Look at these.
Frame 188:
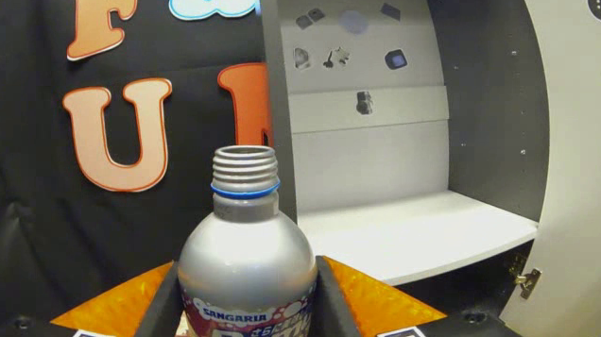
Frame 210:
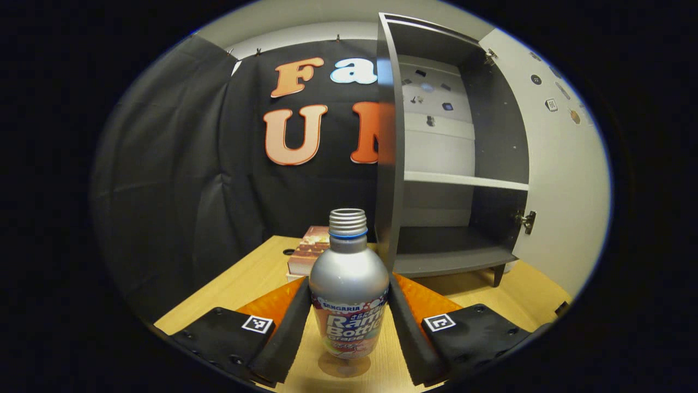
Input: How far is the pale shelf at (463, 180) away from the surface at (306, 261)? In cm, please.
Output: approximately 37.5 cm
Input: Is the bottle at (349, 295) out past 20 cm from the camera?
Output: no
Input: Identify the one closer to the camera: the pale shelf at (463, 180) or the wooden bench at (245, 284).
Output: the pale shelf
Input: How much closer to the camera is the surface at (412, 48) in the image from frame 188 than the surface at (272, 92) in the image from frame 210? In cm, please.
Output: 15.9 cm
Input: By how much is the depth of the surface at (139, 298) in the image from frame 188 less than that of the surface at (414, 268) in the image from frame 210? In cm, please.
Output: 19.8 cm
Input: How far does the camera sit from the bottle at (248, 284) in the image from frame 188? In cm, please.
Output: approximately 10.5 cm
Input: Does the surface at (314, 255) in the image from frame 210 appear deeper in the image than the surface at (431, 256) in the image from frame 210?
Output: yes
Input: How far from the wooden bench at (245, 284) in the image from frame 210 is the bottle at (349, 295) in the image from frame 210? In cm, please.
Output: approximately 47.2 cm
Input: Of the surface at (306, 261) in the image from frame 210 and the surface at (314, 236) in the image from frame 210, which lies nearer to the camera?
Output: the surface at (306, 261) in the image from frame 210
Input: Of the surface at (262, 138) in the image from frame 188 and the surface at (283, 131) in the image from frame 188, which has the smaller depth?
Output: the surface at (283, 131) in the image from frame 188
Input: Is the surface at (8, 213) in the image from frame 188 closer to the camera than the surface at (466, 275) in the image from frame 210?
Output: no
